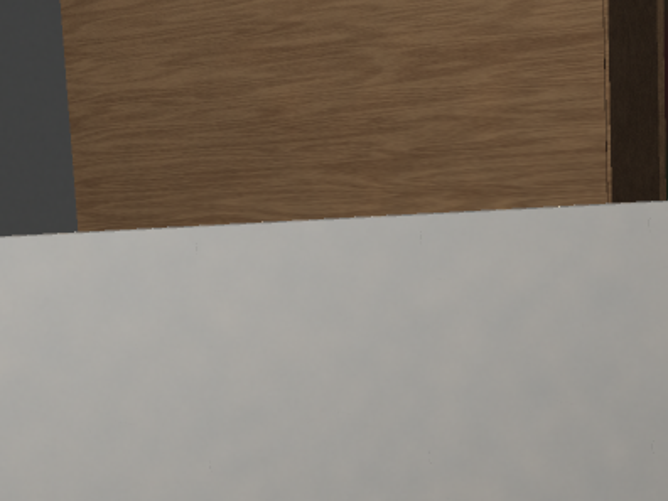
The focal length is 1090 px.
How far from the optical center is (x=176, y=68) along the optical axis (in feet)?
3.29

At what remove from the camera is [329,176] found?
941 mm

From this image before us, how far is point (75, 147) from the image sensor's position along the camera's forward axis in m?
1.06

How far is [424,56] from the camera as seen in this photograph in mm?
894

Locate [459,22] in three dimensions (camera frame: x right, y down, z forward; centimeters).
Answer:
(9.9, -18.0, 87.9)

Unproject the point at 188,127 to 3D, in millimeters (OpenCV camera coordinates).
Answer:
(-134, -113, 1002)

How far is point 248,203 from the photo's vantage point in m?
0.98

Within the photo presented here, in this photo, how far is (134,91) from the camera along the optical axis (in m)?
1.03

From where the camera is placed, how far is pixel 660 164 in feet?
3.33

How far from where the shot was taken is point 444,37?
886mm

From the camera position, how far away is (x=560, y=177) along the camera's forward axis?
85.2 cm
